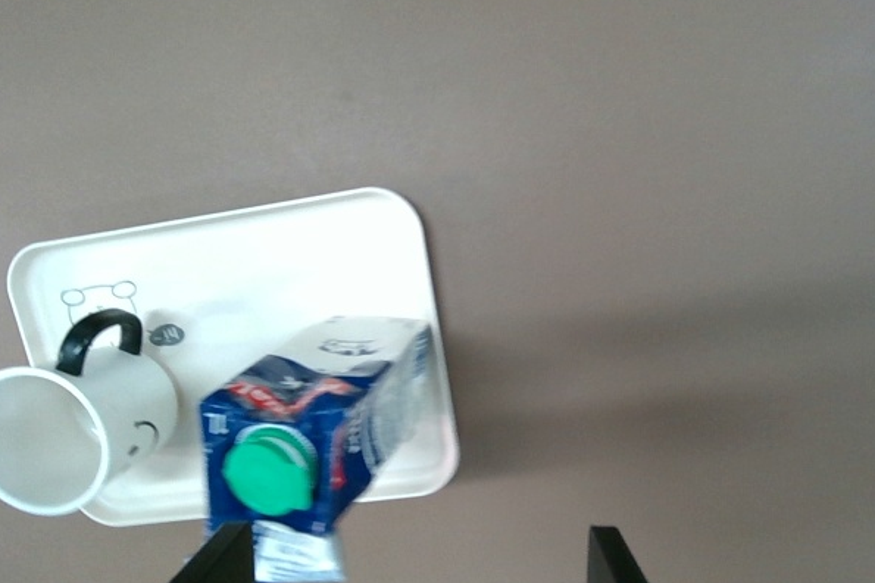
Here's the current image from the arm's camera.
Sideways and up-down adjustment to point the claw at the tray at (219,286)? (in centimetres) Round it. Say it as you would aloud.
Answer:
left by sixteen centimetres, then up by seven centimetres
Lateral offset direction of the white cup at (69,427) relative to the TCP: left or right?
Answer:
left
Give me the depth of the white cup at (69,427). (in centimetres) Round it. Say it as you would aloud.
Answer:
thirty-eight centimetres
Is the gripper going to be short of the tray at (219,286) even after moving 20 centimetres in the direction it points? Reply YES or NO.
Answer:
YES
